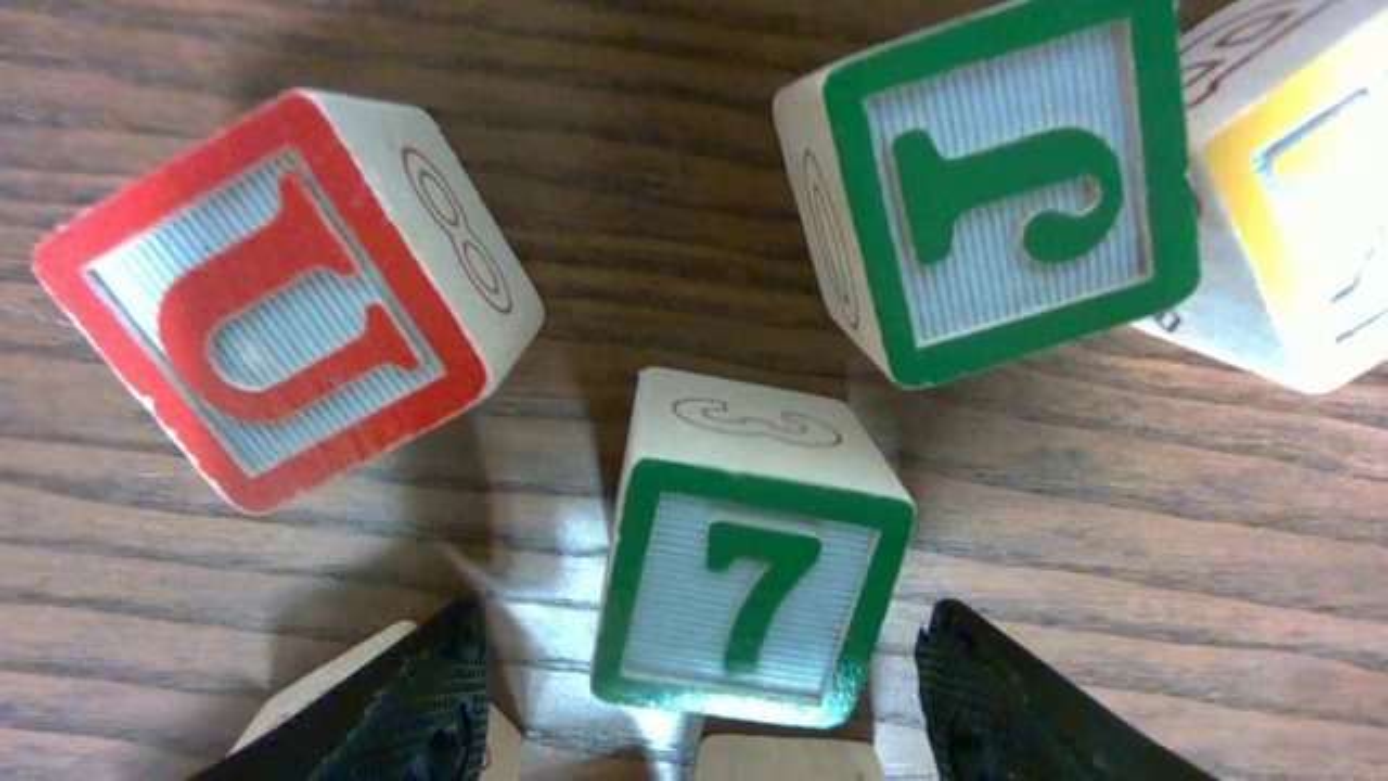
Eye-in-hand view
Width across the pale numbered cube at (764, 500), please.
That'd be about 2.9 cm.
